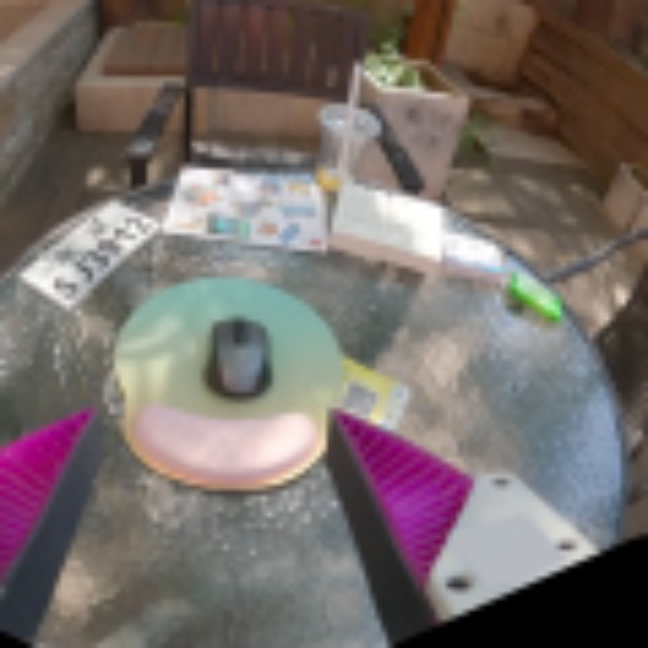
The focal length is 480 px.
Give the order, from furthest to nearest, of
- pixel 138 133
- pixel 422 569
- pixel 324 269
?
1. pixel 138 133
2. pixel 324 269
3. pixel 422 569

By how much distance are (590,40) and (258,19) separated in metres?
2.774

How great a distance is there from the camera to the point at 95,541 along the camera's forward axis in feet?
1.075

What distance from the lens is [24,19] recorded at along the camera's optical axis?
221.1 centimetres

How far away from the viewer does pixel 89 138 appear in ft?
6.292

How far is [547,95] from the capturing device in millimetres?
3065

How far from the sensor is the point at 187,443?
38.2cm

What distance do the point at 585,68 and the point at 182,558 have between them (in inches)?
141.02

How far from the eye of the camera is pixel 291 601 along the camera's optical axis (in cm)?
33.8

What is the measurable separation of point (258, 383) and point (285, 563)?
0.559 feet

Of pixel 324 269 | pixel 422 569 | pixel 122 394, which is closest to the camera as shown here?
pixel 422 569

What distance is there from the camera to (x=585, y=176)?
2.766 metres

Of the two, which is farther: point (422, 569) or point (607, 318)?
point (607, 318)

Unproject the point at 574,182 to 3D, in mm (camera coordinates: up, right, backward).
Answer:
(796, 1661, -2650)

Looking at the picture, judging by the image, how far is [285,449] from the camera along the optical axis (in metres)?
0.405

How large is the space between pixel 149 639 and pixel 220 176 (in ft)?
1.983

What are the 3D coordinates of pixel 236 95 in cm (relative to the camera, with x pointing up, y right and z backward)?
(106.6, -37.8, -202.4)

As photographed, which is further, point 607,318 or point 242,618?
point 607,318

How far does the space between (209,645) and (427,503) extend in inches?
11.73

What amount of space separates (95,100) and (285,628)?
2212 millimetres

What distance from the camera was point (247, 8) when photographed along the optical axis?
3.393 ft

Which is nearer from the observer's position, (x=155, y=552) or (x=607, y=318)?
(x=155, y=552)

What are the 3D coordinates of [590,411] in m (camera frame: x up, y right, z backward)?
(-0.124, 0.348, -0.528)
